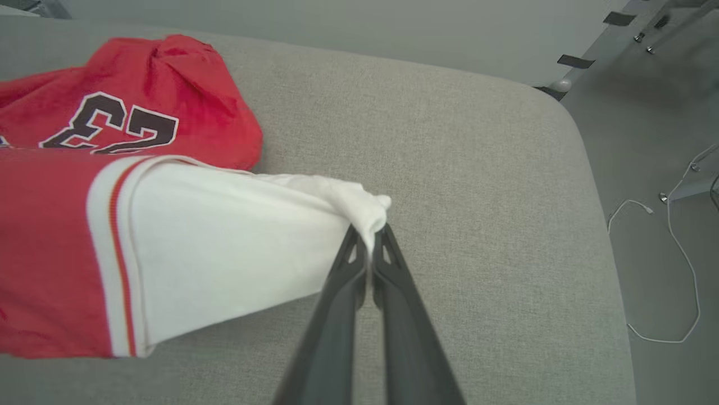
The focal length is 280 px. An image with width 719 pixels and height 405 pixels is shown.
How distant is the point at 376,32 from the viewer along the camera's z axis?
0.541 m

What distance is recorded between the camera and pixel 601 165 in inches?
32.34

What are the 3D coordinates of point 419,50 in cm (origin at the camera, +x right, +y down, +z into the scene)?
(12.5, -31.1, 55.8)

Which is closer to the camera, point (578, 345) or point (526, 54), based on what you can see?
point (578, 345)

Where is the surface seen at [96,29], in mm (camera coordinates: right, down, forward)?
(-371, -246, 369)

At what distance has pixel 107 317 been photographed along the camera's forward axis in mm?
110

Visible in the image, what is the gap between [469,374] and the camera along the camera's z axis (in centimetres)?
22.8

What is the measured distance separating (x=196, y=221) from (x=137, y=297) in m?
0.041

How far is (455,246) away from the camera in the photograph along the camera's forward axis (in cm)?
26.7

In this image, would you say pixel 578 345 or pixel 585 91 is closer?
pixel 578 345

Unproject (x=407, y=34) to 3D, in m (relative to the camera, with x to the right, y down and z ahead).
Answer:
(0.097, -0.330, 0.535)

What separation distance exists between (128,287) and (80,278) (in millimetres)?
20

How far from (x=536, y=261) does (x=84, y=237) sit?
335 millimetres

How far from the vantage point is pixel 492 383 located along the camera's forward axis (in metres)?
0.227

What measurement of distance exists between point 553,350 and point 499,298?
0.210 feet

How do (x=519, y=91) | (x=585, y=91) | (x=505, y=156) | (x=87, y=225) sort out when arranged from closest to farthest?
(x=87, y=225), (x=505, y=156), (x=519, y=91), (x=585, y=91)

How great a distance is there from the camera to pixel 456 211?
28.3cm

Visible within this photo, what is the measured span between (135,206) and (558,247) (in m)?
0.347

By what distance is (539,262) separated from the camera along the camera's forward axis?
27.2cm

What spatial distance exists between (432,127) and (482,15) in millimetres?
317

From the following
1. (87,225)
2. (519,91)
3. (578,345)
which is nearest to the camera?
(87,225)

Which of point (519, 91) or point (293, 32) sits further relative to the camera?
point (293, 32)

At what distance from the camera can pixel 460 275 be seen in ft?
0.844
